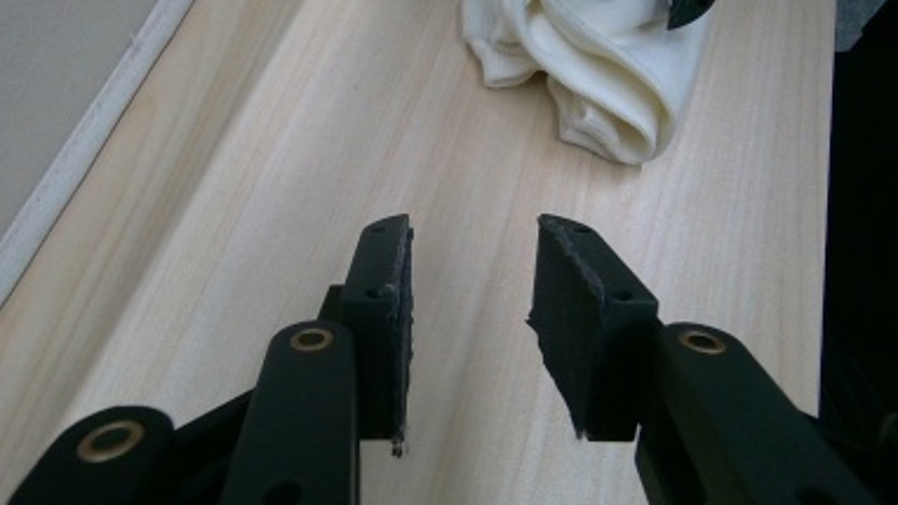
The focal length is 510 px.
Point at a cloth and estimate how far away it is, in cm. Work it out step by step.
Pixel: (588, 48)
Edge pixels: (473, 52), (699, 52)
Span in pixels = 699 - 473 = 226 px
True span ~ 7.6 cm
Distance = focal length * true span / span in pixels = 510 * 7.6 / 226 = 17.2 cm
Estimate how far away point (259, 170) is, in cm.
17.1
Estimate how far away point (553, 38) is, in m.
0.16
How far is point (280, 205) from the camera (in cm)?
16.7
